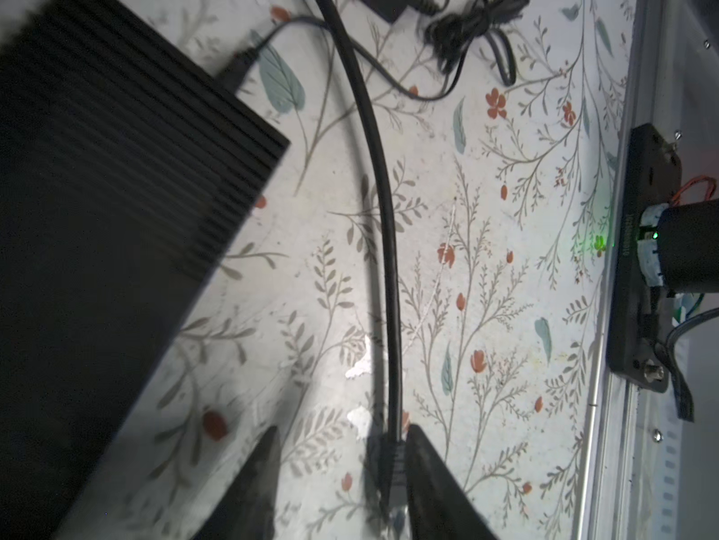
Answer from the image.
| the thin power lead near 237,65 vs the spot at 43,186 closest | The spot at 43,186. |
